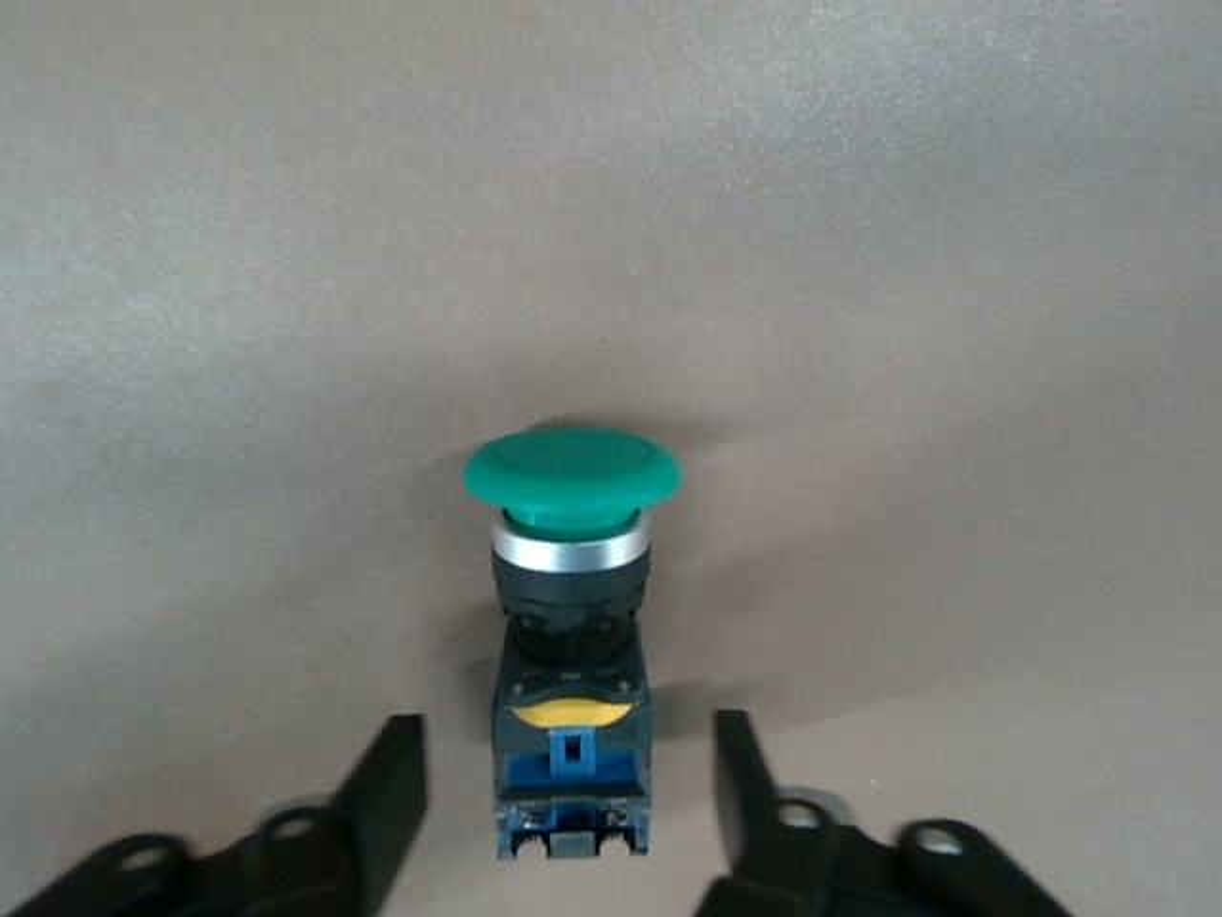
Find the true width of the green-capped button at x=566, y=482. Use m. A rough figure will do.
roughly 0.04 meters

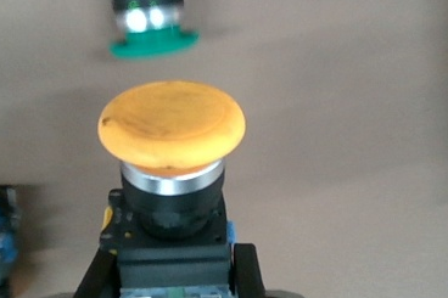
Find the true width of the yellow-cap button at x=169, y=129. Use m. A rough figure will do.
roughly 0.04 meters

